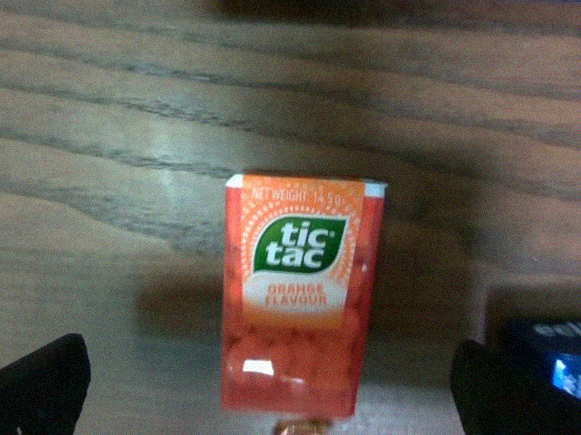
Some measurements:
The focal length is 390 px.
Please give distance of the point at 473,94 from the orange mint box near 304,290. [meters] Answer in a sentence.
The orange mint box near 304,290 lies at a distance from the point at 473,94 of about 0.070 m.
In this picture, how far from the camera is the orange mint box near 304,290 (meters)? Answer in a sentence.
The distance from the camera to the orange mint box near 304,290 comes out to 0.102 m.
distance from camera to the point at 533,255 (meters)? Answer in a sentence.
The point at 533,255 is at a depth of 0.116 m.
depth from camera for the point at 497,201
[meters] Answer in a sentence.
The camera is separated from the point at 497,201 by 0.113 m.
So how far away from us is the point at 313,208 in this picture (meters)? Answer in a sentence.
The distance between the lens and the point at 313,208 is 0.098 m.
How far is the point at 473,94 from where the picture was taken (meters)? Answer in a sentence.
Along the camera's viewing axis, the point at 473,94 is 0.109 m out.
